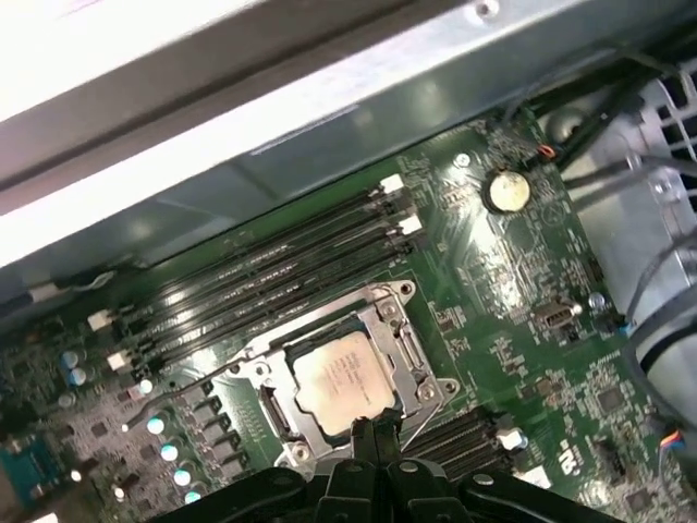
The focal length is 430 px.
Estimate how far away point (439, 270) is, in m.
0.220
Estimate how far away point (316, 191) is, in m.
0.213
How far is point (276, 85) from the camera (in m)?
0.063
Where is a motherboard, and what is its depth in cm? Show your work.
Pixel: (429, 288)
Edges: (44, 317), (620, 317)
Size in pixels = 620 - 44 = 576 px
Real size: about 28.6 cm
Distance from the camera = focal length * real size / size in pixels = 430 * 28.6 / 576 = 21.4 cm
